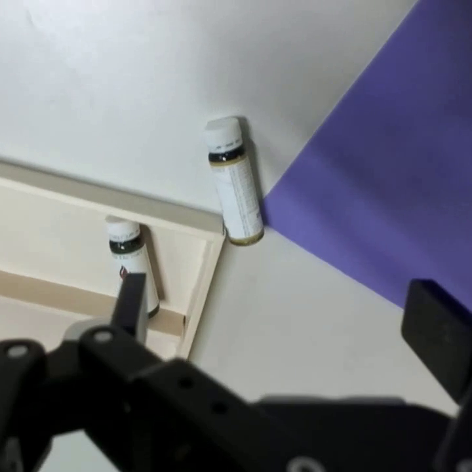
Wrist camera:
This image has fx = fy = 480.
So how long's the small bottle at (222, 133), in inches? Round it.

3 in

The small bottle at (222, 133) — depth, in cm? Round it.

28 cm

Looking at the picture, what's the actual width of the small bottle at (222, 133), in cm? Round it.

2 cm

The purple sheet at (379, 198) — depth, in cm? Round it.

31 cm

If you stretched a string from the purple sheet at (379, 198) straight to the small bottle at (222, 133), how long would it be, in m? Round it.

0.12 m

